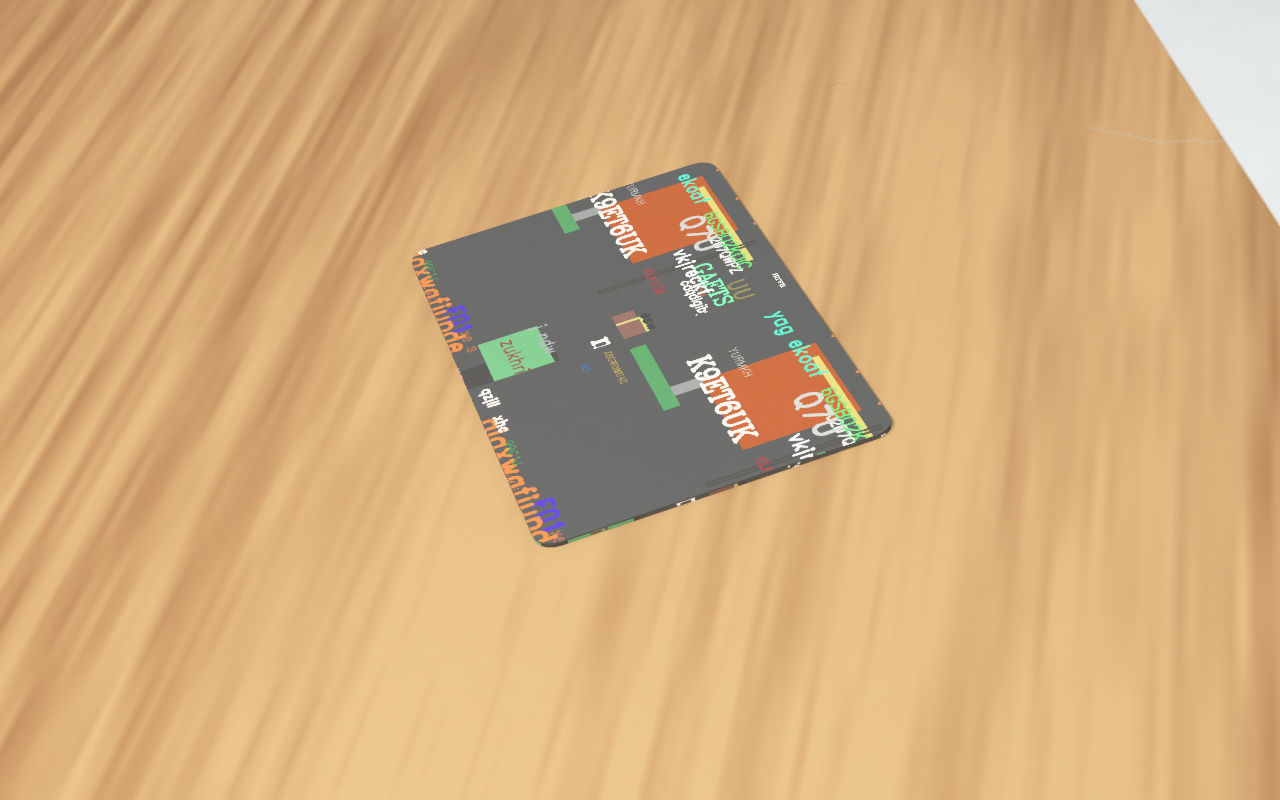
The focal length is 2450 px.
**Need to know the nearer one: point (419, 88) or the card near (641, 353). Use a full sentence.**
Of point (419, 88) and the card near (641, 353), the camera is closer to the card near (641, 353).

**From where this photo was taken, how far away is point (201, 362) in cm? Use a full sentence.**
The range from the camera to point (201, 362) is 39.7 cm.

**Estimate depth: point (697, 407). (in cm) Use a full sentence.**
Looking through the camera, point (697, 407) is about 36.2 cm away.

**What's the spatial distance between point (419, 88) and the card near (641, 353) in cm? Use a full sentence.**
Point (419, 88) and the card near (641, 353) sit about 10.7 cm from each other.

**What is the distance between the camera and point (610, 491) in cm? Use a full sentence.**
As far as I can tell, point (610, 491) is 34.9 cm from the camera.

**which is nearer, point (766, 117) or point (792, 433)
Use a full sentence.**
Of point (766, 117) and point (792, 433), nearest the camera position is point (792, 433).

**What distance separates point (766, 117) from point (1010, 434) in cm? Use a full sentence.**
Between point (766, 117) and point (1010, 434), the distance is 10.3 cm.

